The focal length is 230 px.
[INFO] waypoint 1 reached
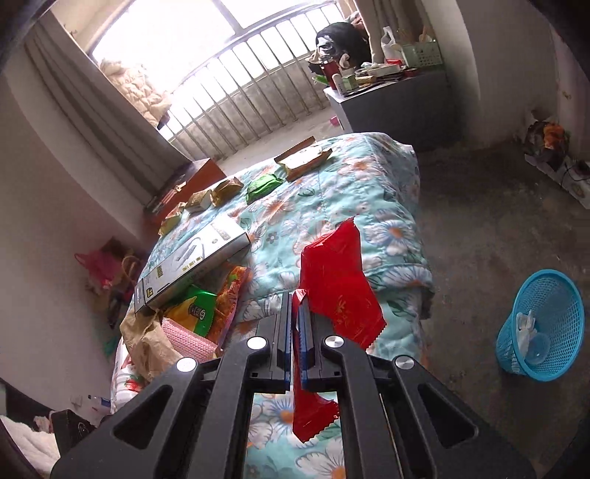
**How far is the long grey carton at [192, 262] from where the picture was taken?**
Roughly 0.302 metres.

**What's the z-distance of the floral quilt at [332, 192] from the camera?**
The camera is 0.308 metres from the floral quilt at [332, 192].

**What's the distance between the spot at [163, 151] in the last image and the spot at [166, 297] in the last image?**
~1.334 metres

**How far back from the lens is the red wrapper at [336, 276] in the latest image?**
Close to 0.117 metres.

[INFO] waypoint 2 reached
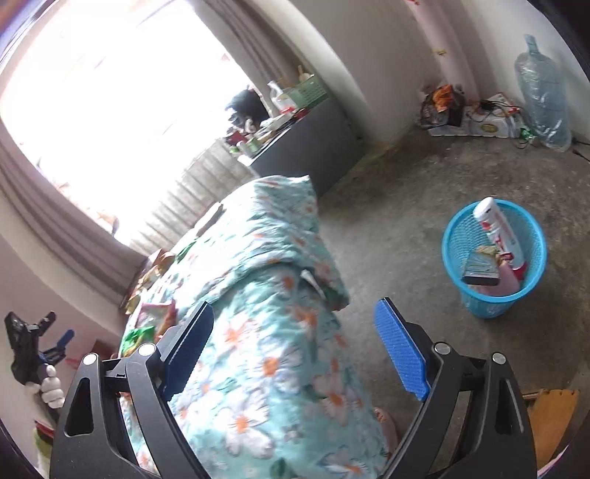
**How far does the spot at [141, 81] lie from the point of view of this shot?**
It's roughly 1.528 metres from the lens.

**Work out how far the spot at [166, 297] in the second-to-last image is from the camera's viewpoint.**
Somewhere near 0.280 metres.

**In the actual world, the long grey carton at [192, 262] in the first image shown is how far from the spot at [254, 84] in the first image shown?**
Around 2.128 metres.

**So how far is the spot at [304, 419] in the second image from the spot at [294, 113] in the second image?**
That's roughly 1.208 metres.

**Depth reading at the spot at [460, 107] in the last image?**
That's 0.677 metres.

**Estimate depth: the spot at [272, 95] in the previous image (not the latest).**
Looks like 1.858 metres.

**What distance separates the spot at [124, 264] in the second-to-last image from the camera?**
Estimated at 1.093 metres.

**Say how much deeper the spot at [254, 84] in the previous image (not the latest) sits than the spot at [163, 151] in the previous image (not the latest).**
0.530 metres farther.

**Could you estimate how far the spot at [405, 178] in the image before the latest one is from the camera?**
0.429 metres from the camera.

